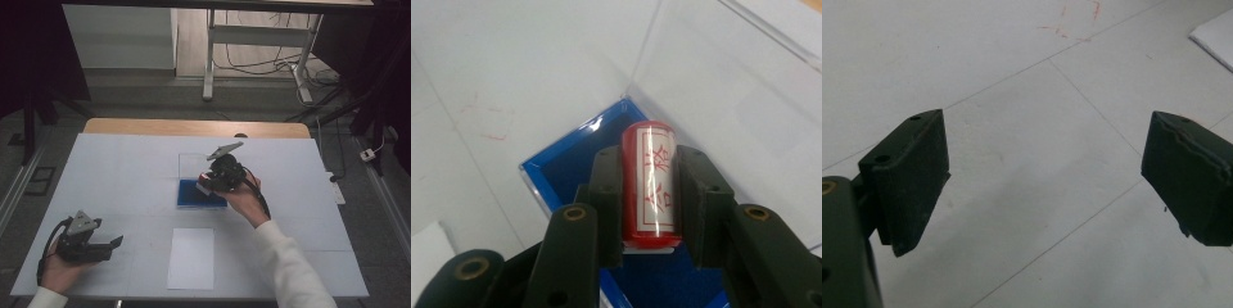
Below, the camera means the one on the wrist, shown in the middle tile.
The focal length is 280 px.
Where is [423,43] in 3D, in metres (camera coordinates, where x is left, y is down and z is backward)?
(0.170, -0.098, -0.249)

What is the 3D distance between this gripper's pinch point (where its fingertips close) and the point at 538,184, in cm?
8.2

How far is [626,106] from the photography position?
0.610ft

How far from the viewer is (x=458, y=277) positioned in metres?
0.055

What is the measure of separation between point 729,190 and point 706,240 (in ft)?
0.048

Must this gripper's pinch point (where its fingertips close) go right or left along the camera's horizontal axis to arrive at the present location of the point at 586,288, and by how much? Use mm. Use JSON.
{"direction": "left", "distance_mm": 17}

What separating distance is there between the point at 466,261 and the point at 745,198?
159mm

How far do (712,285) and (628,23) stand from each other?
211 millimetres

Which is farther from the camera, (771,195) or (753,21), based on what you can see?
(753,21)

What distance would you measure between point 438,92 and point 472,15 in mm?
89

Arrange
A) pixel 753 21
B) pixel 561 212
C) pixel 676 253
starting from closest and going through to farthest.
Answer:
pixel 561 212 → pixel 676 253 → pixel 753 21

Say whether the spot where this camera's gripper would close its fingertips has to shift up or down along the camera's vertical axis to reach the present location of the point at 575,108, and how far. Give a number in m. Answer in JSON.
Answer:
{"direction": "up", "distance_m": 0.040}

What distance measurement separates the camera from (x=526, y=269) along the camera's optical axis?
0.219 feet

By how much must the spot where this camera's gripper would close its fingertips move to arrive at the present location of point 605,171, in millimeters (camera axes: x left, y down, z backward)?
(15, -1, 24)

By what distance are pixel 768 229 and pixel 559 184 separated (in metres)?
0.125

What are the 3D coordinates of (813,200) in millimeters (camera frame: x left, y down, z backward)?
(-122, 29, -168)

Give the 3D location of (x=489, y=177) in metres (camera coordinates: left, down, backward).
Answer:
(0.085, 0.016, -0.190)

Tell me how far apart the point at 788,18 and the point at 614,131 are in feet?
0.616

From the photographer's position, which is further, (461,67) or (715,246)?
(461,67)

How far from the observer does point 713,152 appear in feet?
0.612

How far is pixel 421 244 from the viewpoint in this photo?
17.2cm

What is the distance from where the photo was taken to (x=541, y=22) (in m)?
0.250

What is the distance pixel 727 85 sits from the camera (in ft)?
0.684

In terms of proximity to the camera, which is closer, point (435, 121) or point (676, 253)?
point (676, 253)

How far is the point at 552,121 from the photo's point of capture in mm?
205

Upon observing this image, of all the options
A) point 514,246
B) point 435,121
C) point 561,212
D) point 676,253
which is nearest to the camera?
point 561,212

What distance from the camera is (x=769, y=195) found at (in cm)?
17.2
